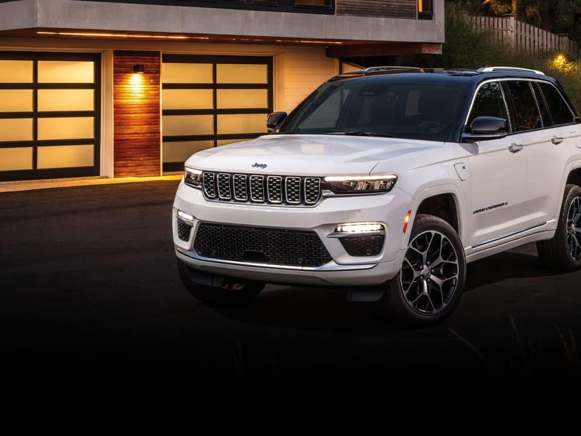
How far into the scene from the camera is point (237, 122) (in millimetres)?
23773

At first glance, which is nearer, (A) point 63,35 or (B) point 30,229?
(B) point 30,229

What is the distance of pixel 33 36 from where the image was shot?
20162mm

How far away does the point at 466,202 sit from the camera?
850 centimetres

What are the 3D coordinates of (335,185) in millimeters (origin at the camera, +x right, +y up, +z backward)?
(311, 223, -7577)

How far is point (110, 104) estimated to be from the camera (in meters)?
21.6

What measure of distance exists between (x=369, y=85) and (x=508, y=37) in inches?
838

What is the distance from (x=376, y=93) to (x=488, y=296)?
195cm

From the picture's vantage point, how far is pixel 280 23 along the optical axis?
2072 cm

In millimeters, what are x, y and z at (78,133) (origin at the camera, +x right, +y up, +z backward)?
(-4115, 1635, -21571)

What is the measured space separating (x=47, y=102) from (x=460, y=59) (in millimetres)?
10557

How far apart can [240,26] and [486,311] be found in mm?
12472

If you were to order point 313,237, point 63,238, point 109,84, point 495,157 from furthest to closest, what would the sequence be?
point 109,84 → point 63,238 → point 495,157 → point 313,237

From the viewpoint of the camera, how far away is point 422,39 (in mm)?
23000

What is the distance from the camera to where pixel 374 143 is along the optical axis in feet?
27.5

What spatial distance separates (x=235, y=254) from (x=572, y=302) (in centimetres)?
293

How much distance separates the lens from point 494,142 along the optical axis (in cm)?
902

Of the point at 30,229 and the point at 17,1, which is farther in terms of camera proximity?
the point at 17,1

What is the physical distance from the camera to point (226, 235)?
7.92 meters

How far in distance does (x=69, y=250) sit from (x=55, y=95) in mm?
9487

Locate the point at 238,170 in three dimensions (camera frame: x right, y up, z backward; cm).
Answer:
(-37, 34, -789)

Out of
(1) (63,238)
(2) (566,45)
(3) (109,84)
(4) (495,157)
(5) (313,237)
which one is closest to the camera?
(5) (313,237)

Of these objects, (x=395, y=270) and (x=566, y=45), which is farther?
(x=566, y=45)
